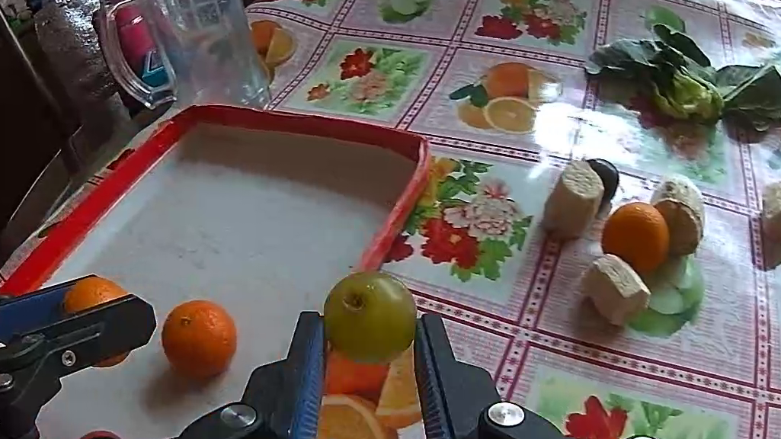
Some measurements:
- Could you tell me the width of the yellow-green fruit?
- 0.023m
- Length of the straight line joining the yellow-green fruit at (369,308) and the tray at (250,212)?
[A] 0.318m
[B] 0.187m
- B
